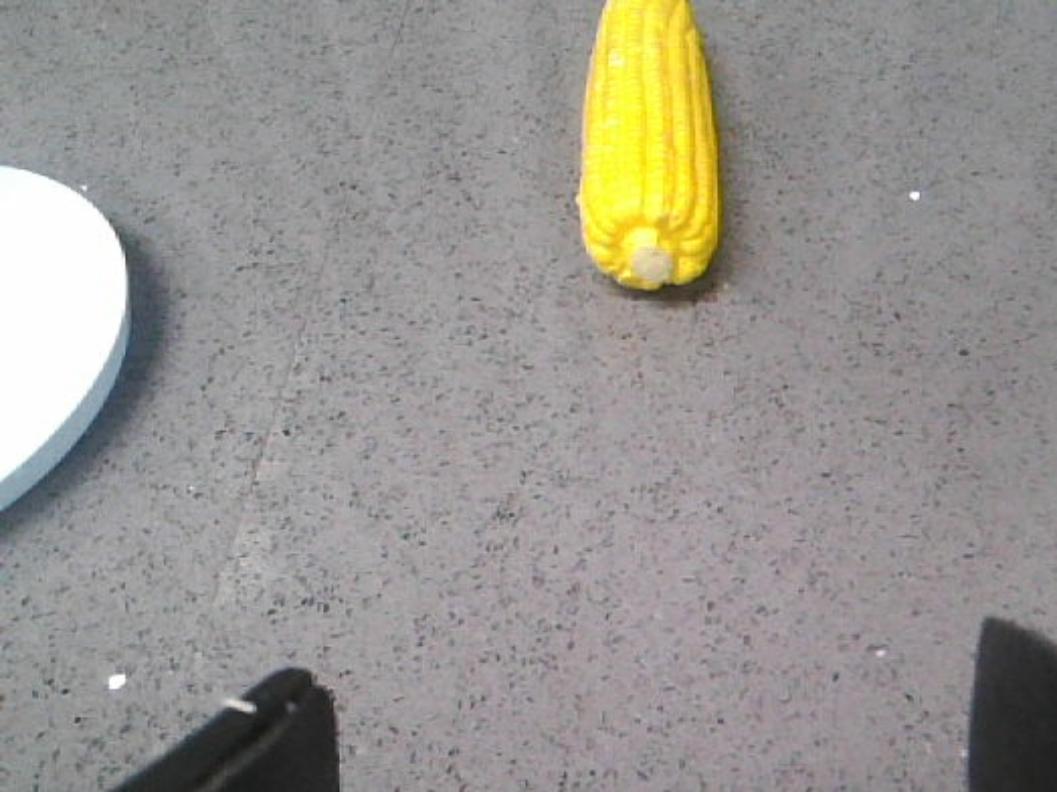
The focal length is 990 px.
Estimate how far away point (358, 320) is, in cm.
36.5
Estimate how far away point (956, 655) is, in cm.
28.7
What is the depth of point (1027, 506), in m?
0.31
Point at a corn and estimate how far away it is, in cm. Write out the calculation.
Position in the image: (649, 182)
Edge pixels: (585, 144), (716, 144)
Size in the image = 716 - 585 = 131 px
Real size ~ 4.8 cm
Depth = focal length * real size / size in the image = 990 * 4.8 / 131 = 36.3 cm
